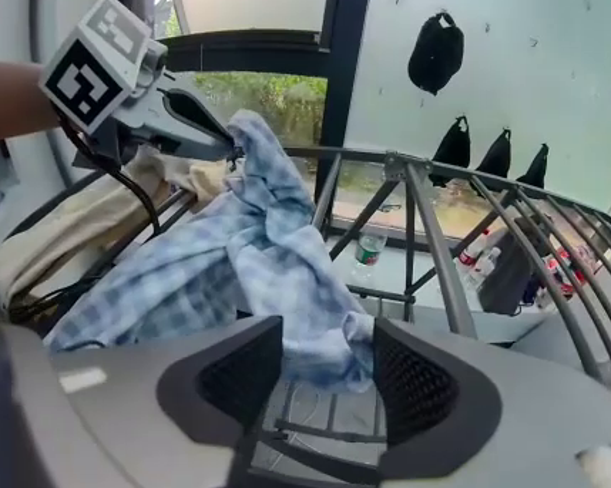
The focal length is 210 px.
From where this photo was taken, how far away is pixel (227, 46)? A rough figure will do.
498 millimetres
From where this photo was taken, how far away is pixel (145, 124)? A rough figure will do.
156 millimetres
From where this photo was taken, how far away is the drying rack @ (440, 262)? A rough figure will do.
182 millimetres
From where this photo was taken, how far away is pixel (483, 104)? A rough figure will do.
478 millimetres
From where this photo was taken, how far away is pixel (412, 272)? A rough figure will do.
549 millimetres
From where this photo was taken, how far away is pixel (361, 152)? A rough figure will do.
368 millimetres
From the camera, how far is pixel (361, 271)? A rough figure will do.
781 millimetres
